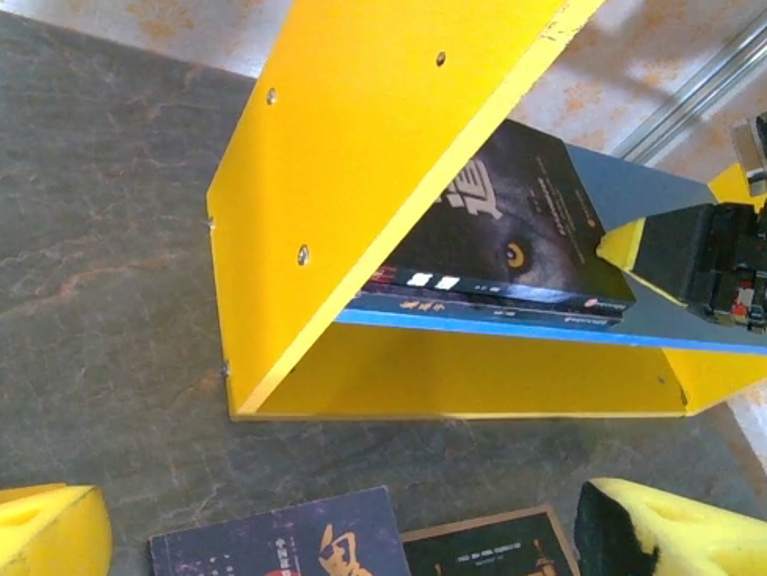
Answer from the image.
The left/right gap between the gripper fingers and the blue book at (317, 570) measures 1.5cm to the left.
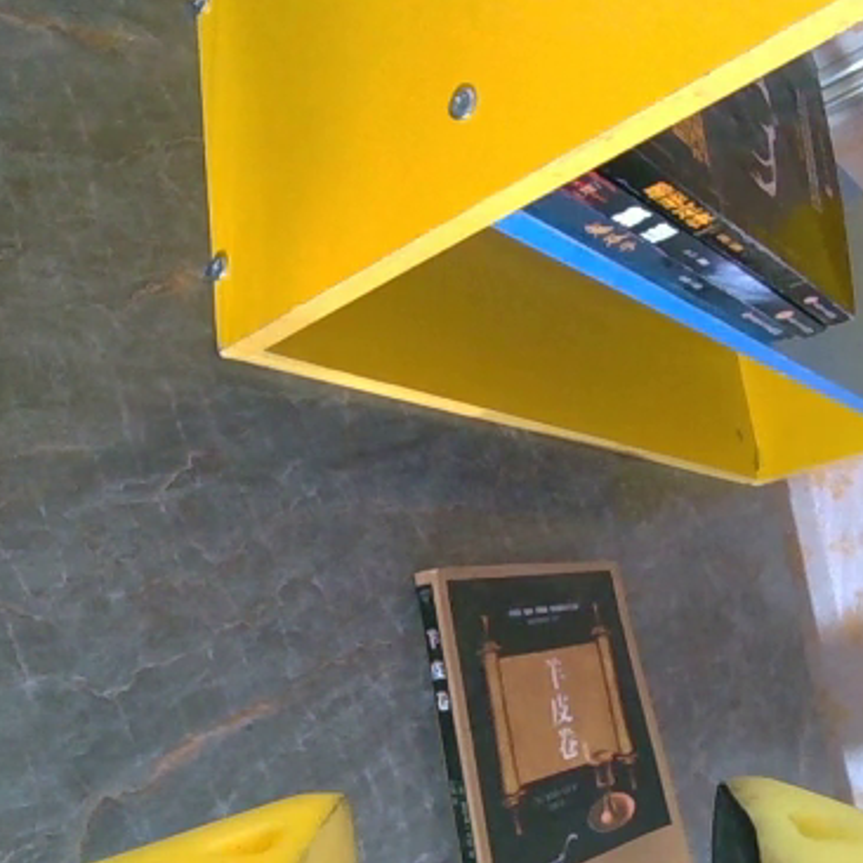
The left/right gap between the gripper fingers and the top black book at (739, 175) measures 7.1cm to the right.
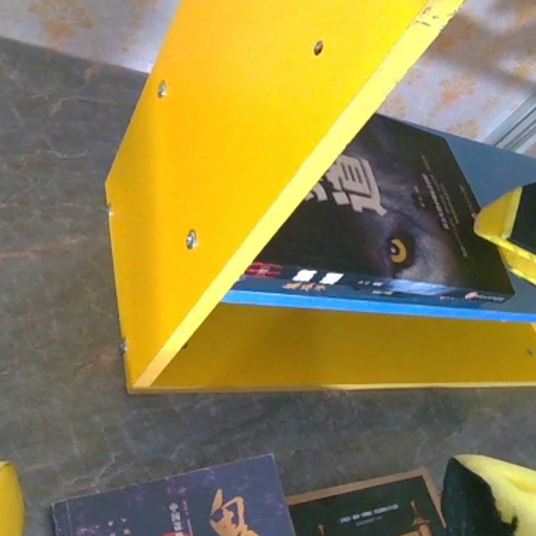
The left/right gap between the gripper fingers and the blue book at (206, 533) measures 1.6cm to the left.
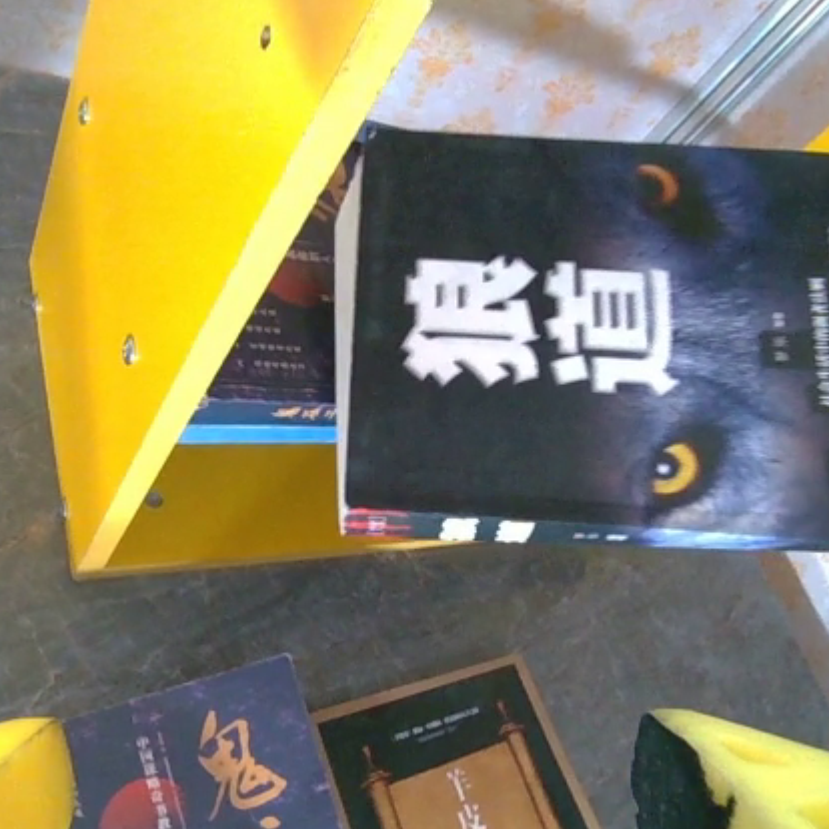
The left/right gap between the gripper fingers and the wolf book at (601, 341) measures 8.5cm to the right.
